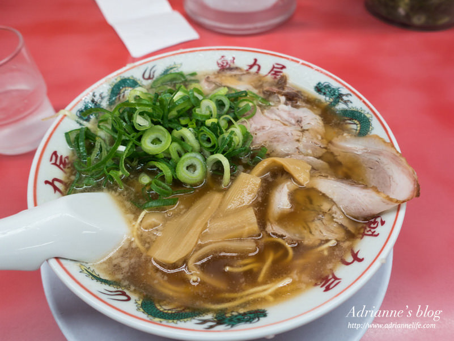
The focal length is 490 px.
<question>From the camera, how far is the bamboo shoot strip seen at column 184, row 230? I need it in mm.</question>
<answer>256mm</answer>
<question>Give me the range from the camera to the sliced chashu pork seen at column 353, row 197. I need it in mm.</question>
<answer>260mm</answer>
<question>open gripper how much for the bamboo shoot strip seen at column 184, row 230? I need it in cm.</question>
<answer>1.7cm</answer>
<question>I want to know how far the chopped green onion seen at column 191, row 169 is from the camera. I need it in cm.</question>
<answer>28.6cm</answer>
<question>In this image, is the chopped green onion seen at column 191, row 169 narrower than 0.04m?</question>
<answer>yes</answer>
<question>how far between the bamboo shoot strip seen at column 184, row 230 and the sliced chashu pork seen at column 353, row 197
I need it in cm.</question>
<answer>9.2cm</answer>
